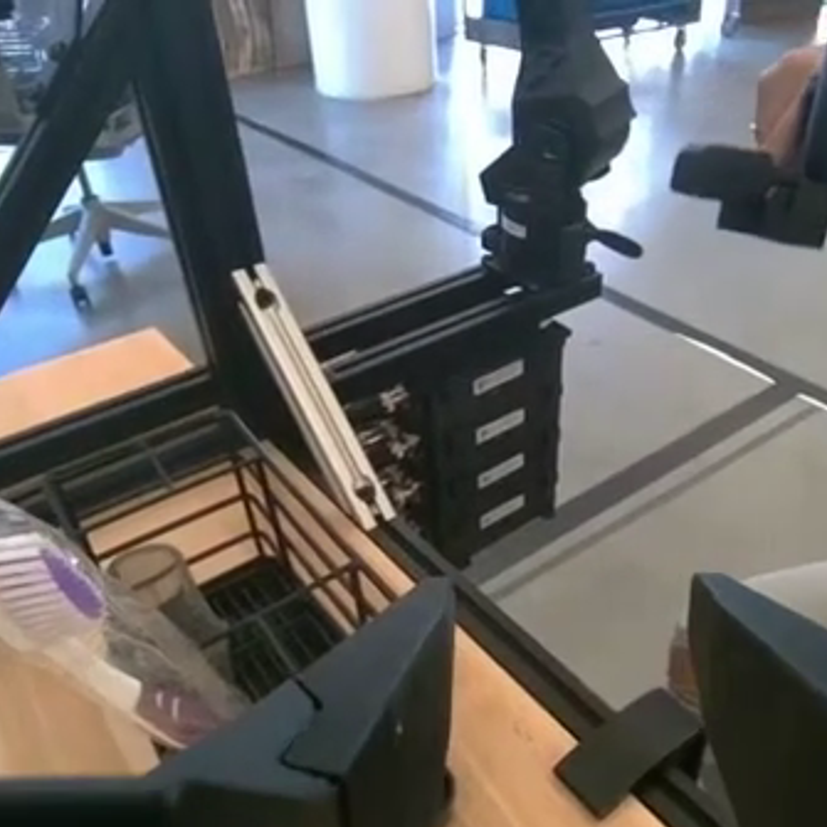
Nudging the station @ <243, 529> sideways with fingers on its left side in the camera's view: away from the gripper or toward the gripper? toward the gripper
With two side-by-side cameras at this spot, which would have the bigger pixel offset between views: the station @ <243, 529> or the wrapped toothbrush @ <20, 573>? the wrapped toothbrush
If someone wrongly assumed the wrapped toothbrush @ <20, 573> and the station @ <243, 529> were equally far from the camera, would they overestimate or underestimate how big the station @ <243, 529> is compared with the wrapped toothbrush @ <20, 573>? underestimate
